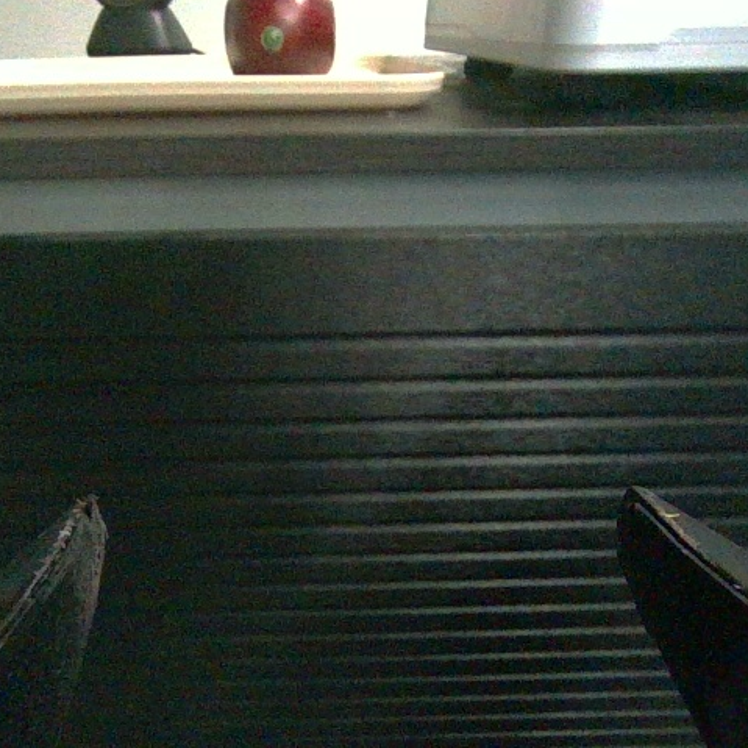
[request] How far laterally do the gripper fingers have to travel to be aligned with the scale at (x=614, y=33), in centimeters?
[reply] From here, 12.0 centimeters right.
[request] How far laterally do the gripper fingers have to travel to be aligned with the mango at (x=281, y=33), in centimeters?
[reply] From here, 1.6 centimeters left.
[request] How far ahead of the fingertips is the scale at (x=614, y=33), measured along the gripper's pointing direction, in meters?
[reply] The scale at (x=614, y=33): 0.214 meters.
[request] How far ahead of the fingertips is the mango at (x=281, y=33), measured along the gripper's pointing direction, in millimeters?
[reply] About 348 millimeters, forward only.
